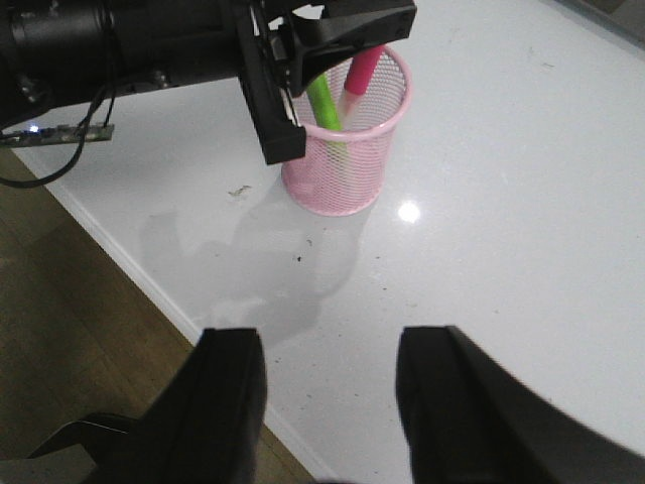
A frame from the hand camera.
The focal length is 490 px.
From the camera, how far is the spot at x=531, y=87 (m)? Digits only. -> 0.447
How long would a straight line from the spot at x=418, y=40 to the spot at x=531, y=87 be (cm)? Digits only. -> 11.1
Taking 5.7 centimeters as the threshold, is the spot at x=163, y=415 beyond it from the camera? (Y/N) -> Y
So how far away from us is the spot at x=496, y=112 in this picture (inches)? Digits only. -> 17.0
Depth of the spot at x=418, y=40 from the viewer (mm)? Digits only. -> 472
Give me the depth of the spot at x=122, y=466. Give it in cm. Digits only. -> 7.5
